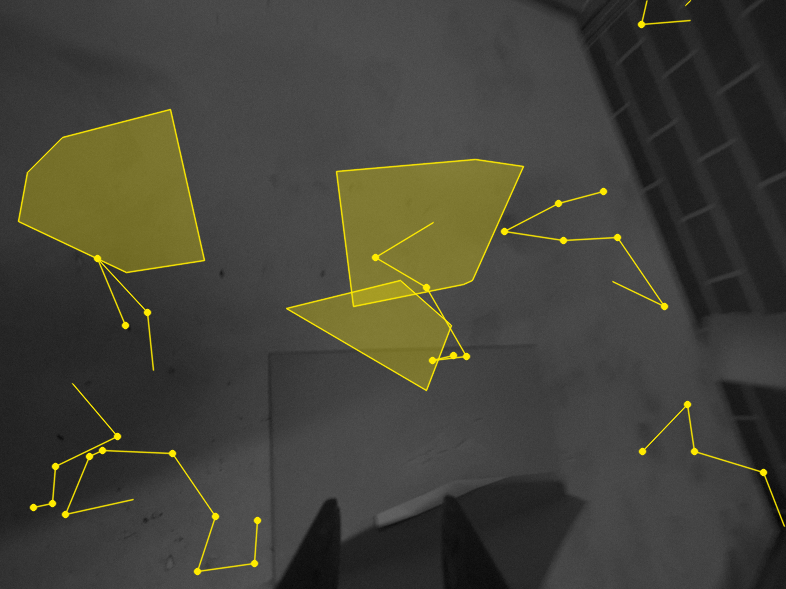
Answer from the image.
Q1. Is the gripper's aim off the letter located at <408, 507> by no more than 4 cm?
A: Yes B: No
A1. B

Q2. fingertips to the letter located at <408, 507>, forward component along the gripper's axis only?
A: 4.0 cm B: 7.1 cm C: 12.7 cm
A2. B

